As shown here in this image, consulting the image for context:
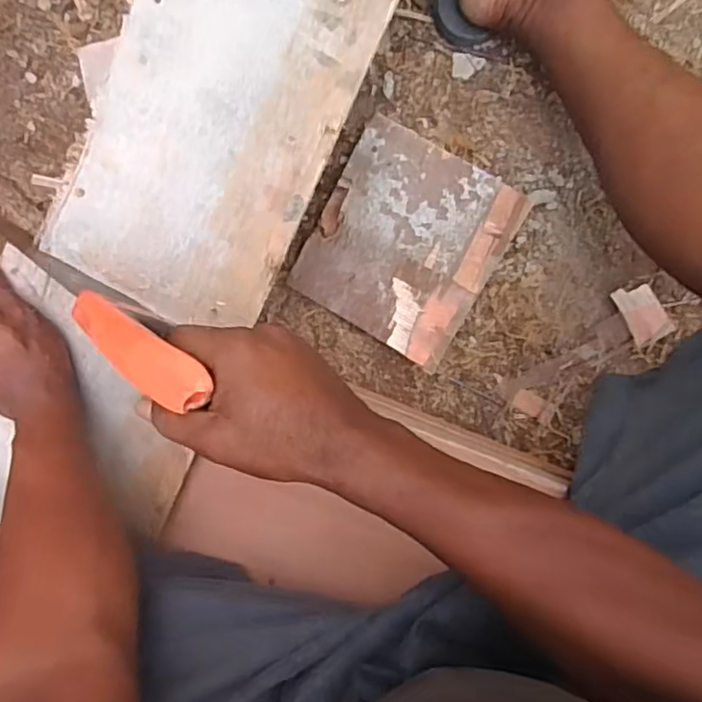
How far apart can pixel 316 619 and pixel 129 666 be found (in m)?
0.12

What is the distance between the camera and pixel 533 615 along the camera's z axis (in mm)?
303

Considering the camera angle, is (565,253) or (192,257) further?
(565,253)

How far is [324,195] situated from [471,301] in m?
0.19

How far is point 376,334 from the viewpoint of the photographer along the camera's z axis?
2.201 ft

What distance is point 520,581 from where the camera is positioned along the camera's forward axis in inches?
11.99

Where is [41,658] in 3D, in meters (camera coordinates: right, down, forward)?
(-0.155, 0.154, 0.323)

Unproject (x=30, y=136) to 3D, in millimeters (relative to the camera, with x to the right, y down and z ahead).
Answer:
(-336, -225, 680)

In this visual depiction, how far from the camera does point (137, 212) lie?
1.661 ft

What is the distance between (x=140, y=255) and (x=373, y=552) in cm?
30.1

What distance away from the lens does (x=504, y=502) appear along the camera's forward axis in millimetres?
318

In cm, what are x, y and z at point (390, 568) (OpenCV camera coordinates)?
(3.2, 17.4, 51.7)

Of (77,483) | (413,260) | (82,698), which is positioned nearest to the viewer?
(82,698)

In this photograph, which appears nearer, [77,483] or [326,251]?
[77,483]

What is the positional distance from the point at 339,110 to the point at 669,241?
27.6cm

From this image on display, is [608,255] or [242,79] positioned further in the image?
[608,255]

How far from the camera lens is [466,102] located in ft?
2.18

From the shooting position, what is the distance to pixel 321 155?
0.49 m

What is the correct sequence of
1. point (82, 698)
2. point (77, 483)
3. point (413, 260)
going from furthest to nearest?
1. point (413, 260)
2. point (77, 483)
3. point (82, 698)

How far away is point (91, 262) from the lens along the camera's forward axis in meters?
0.51

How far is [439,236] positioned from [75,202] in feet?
1.10

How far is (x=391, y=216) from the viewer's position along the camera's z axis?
65.1 cm

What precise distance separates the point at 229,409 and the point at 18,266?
28.8cm
